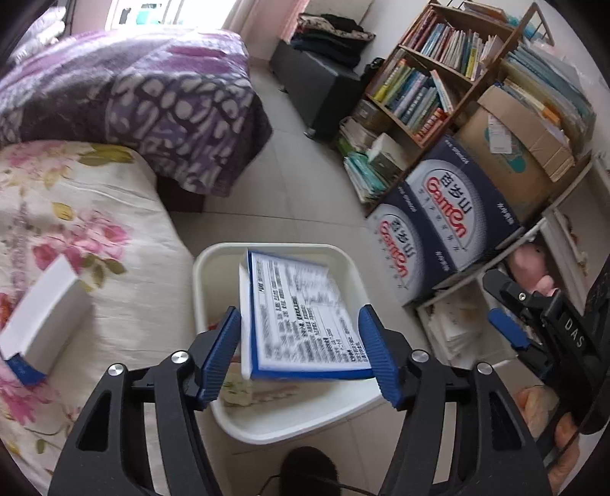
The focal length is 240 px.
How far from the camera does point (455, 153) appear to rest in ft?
1.77

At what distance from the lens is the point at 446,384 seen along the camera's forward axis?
6.1 centimetres

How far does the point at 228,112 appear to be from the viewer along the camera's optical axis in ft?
1.18

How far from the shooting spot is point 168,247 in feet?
0.79

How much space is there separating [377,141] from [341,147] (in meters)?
0.24

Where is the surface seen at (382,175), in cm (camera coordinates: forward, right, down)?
(82.2, 31.2, -29.4)

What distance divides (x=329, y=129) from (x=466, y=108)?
2.229 feet

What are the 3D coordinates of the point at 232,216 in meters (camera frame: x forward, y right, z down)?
(0.638, -0.192, -0.103)

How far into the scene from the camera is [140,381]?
60 millimetres

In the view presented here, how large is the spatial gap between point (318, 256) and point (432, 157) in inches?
22.55

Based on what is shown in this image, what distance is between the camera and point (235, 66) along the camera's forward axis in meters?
0.43

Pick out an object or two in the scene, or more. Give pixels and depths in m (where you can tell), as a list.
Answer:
- blue-edged box [301, 317]
- white bin [343, 267]: 0.346 m

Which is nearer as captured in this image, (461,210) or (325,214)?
(461,210)

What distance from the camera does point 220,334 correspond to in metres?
0.09

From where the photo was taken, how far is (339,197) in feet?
3.00

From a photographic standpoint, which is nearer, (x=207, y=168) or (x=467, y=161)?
(x=207, y=168)

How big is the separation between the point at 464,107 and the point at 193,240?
88.8 cm

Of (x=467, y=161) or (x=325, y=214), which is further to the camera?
(x=325, y=214)
